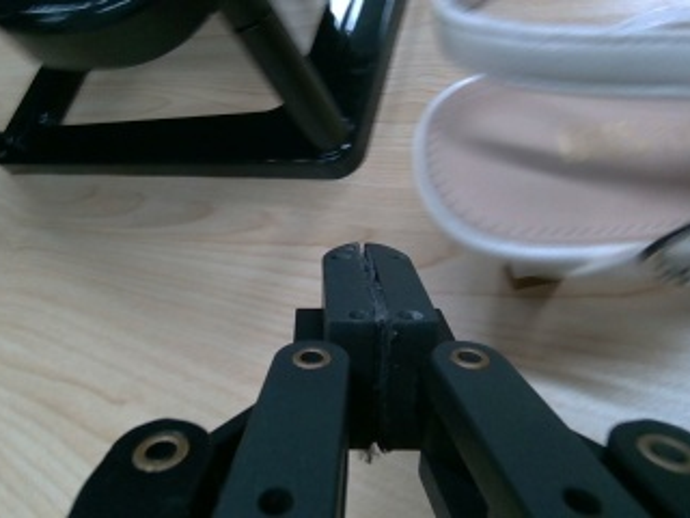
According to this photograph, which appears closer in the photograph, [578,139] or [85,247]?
[578,139]

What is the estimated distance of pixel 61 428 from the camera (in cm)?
20.6

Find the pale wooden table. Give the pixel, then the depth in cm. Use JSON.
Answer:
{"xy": [31, 324], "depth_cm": 24.1}

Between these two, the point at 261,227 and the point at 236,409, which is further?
the point at 261,227

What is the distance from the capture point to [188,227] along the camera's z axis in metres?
0.223

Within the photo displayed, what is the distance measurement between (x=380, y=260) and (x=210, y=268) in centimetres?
11.9

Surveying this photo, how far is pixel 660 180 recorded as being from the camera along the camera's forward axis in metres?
0.132

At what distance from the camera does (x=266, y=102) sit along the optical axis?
23.7 cm

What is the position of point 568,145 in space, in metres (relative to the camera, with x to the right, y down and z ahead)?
(0.071, -0.036, 0.152)

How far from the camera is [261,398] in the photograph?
6.3 centimetres

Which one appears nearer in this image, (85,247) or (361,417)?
(361,417)

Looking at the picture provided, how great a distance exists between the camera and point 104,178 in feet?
0.872

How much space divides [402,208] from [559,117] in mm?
62

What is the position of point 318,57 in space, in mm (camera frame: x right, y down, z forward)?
(-13, -93, 216)

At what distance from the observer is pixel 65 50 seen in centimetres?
13.0

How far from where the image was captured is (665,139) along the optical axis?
13.8 cm

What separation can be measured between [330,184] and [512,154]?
0.074 meters

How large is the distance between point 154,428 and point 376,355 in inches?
1.48
